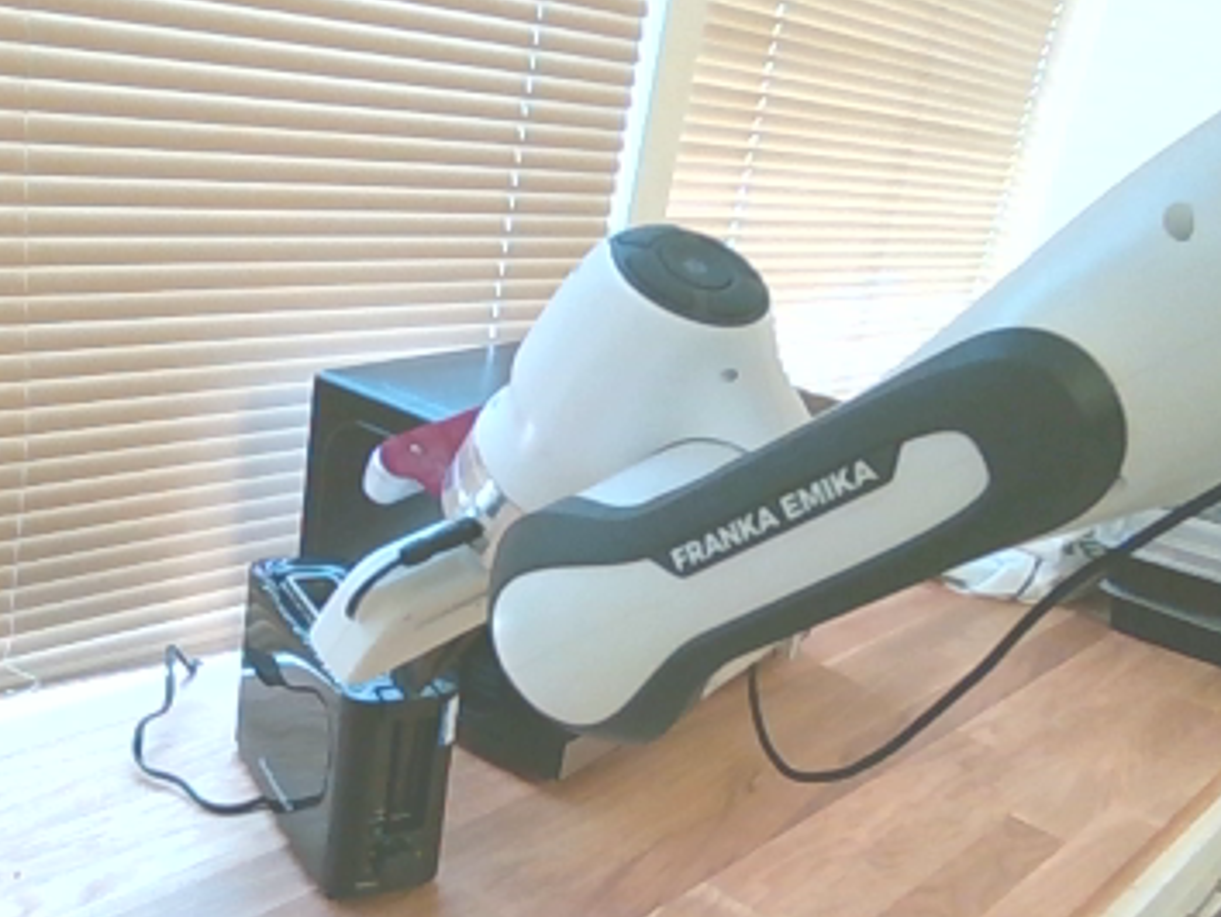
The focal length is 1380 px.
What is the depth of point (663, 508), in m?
0.482
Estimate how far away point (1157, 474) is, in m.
0.403
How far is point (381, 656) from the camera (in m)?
0.675
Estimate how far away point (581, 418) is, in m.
0.576
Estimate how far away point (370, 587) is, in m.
0.629
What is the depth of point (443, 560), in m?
0.655
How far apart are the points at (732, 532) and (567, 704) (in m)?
0.103
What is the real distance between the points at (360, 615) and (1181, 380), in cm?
37.3
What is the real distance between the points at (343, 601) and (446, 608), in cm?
5.8
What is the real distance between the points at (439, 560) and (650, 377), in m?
0.152
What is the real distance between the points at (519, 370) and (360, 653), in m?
0.156
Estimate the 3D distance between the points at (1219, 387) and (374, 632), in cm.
37.6
